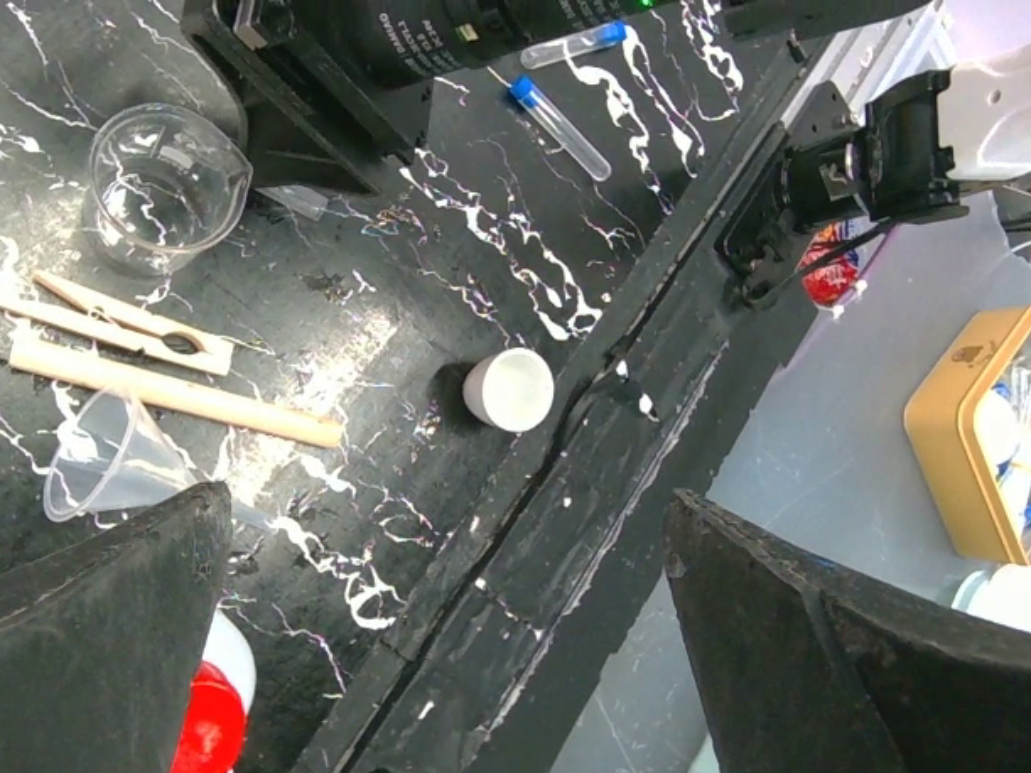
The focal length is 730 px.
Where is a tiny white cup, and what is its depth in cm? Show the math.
Location: (508, 389)
Edges: (508, 350), (508, 431)
Apparent size = 431 − 350 = 81 px
Actual size ≈ 4.4 cm
Depth = focal length × actual size ÷ apparent size = 730 × 4.4 ÷ 81 = 39.7 cm
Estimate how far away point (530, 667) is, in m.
0.447
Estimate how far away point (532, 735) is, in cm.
44.6
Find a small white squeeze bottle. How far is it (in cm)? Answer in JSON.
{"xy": [208, 709], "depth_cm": 21.7}
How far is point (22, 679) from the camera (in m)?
0.079
